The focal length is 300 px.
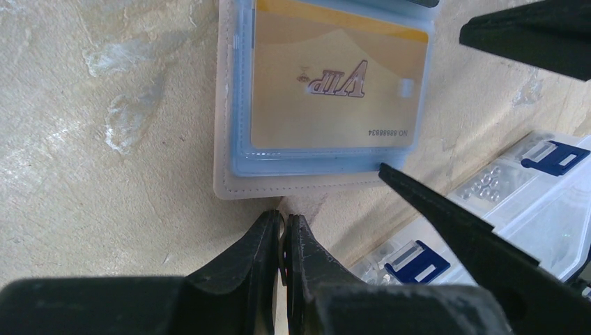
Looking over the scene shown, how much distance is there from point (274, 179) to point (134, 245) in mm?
65

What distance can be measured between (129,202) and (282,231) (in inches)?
2.47

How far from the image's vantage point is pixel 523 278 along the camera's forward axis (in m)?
0.082

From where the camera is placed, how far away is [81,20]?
0.305 ft

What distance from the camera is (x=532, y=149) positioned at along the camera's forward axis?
0.662 ft

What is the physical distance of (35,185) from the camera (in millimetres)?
104

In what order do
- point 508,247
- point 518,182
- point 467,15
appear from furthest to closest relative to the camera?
1. point 518,182
2. point 467,15
3. point 508,247

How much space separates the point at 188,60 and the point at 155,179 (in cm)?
4.9

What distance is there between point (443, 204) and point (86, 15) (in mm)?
137

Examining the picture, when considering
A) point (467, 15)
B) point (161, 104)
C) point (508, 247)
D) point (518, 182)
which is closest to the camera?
point (508, 247)

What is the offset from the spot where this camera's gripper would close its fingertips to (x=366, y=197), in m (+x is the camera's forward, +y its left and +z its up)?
(0.028, -0.047, 0.008)

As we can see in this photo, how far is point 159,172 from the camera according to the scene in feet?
0.394

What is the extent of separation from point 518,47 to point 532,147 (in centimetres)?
10.7

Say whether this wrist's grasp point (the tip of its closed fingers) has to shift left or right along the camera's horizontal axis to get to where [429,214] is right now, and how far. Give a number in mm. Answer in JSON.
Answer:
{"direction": "right", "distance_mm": 58}

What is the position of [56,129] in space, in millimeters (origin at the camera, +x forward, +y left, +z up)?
(100, 82, 13)

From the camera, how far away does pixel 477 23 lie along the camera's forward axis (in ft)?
0.429

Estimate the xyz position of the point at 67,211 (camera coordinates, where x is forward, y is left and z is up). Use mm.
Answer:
(111, 87, -16)

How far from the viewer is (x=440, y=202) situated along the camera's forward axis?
0.114m

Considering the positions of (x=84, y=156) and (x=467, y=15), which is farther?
(x=467, y=15)

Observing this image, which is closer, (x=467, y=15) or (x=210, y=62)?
(x=210, y=62)

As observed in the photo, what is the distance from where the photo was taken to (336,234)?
0.177 m

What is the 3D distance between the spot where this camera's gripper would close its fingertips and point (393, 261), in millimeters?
74

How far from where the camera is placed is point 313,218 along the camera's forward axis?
0.165 meters

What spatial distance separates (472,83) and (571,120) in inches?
5.51

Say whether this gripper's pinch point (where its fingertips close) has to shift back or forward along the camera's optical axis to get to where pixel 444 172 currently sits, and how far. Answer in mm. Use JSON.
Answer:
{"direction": "forward", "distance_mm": 52}

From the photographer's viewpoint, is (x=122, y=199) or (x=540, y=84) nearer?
(x=122, y=199)

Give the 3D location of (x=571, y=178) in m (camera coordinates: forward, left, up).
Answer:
(0.183, -0.167, -0.006)
